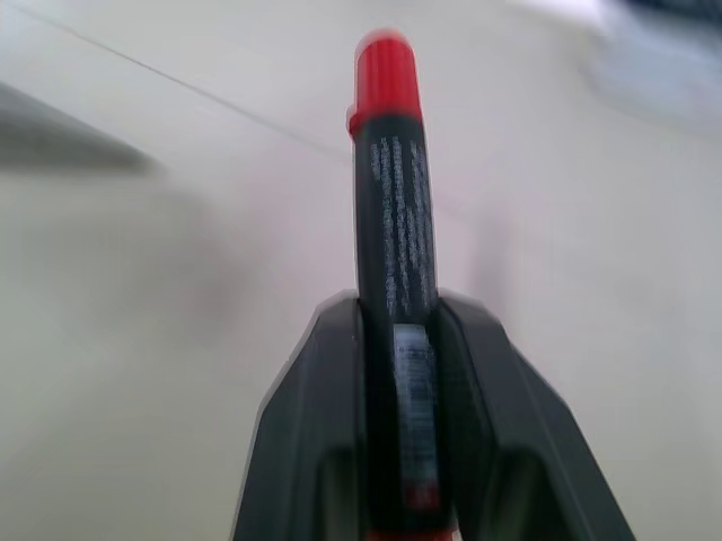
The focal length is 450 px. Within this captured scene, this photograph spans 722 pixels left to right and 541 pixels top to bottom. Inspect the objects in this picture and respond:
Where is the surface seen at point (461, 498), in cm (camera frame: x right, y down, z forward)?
(1.5, 3.3, 6.4)

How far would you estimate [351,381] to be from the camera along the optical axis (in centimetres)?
6.0

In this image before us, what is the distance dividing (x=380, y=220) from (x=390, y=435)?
40 mm

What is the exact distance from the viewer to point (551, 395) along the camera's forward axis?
0.062 metres

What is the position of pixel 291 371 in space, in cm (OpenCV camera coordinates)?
(-0.9, 1.5, 6.4)

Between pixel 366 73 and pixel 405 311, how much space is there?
0.062m

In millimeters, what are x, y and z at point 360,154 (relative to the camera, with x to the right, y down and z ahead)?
(1, -25, 97)

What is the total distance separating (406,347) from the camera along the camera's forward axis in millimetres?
76

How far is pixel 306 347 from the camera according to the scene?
6.9 centimetres

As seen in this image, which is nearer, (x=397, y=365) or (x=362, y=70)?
(x=397, y=365)

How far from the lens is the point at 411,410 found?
70 millimetres

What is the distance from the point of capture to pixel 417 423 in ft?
0.229

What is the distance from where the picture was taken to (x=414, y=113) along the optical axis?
99 mm

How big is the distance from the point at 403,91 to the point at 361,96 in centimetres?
1.0

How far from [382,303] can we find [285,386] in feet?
0.084

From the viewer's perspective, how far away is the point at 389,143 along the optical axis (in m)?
0.093

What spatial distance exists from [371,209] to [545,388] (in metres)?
0.046

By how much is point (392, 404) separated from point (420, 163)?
4.9cm

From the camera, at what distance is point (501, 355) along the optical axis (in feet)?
0.215
